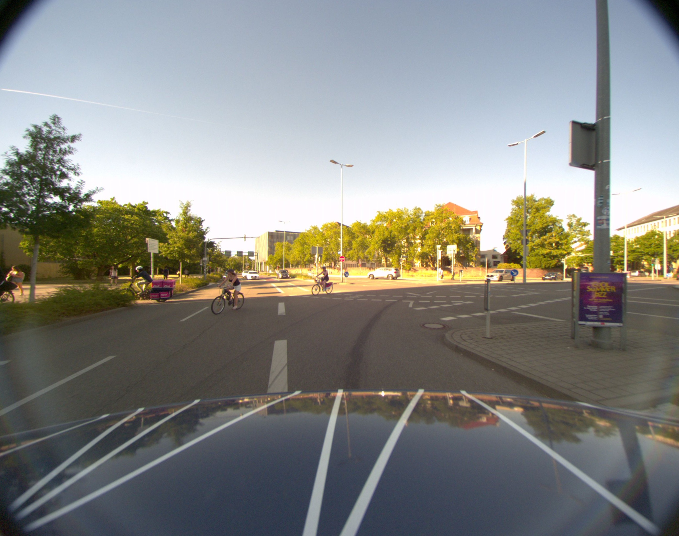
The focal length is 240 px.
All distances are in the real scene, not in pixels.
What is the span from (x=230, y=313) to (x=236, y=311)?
41 centimetres

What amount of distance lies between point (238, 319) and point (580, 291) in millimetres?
8554

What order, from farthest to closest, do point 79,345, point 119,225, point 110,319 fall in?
point 119,225
point 110,319
point 79,345

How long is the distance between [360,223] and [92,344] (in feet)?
226

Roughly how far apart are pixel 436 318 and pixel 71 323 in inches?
451

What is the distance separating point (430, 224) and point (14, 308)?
73.7 meters

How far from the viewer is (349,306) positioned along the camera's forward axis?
33.7 ft

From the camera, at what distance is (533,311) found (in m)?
8.64

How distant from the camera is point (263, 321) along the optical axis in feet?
25.2

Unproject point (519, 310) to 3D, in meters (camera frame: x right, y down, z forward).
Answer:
(6.64, 1.47, 8.88)

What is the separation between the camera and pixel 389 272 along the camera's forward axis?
31137mm

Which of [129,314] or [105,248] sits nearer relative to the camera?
[129,314]

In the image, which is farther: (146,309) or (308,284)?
(308,284)

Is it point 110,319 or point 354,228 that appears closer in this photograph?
point 110,319

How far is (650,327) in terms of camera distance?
20.5 ft

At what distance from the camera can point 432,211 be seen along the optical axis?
6634 centimetres

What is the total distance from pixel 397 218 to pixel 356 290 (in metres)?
55.5

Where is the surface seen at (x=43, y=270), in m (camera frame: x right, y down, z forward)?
(-37.15, 0.02, 29.81)

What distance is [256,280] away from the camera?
3364 cm

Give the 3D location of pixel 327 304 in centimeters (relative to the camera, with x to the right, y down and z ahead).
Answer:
(-62, 157, 1094)

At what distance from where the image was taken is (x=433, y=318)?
764cm

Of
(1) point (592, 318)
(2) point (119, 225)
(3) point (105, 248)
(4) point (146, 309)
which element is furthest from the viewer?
(2) point (119, 225)

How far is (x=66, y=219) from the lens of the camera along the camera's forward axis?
289 inches
